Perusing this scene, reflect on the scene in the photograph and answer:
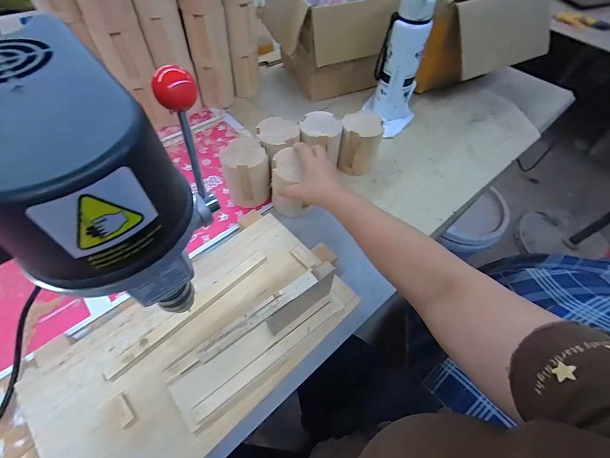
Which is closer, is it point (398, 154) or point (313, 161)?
point (313, 161)

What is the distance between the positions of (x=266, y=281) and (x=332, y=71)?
0.52 metres

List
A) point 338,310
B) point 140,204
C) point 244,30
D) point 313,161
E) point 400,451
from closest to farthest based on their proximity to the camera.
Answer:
point 140,204 < point 400,451 < point 338,310 < point 313,161 < point 244,30

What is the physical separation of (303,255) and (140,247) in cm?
31.7

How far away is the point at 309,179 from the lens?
0.44 meters

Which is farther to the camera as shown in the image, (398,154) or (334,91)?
(334,91)

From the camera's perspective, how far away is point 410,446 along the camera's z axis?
213 millimetres

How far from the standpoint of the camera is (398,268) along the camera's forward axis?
1.131 feet

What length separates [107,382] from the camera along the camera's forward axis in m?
0.35

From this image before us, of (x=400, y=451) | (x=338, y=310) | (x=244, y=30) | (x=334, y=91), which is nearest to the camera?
(x=400, y=451)

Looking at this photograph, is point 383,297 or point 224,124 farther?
point 224,124

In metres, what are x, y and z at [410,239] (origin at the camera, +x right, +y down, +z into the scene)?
(0.122, 0.012, 0.339)

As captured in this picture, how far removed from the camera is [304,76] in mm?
703

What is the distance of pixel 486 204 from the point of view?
953mm

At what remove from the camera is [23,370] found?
0.38 m

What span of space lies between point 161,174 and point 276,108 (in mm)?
628

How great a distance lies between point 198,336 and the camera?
0.39 meters

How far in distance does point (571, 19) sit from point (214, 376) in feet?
5.71

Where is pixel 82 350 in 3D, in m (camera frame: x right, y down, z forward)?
(-0.279, 0.153, 0.369)

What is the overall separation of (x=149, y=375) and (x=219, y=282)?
138 millimetres

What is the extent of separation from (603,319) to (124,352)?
2.717 ft

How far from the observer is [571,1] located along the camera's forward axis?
119.7cm

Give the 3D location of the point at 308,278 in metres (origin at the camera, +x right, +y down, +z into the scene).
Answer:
(0.004, 0.058, 0.349)
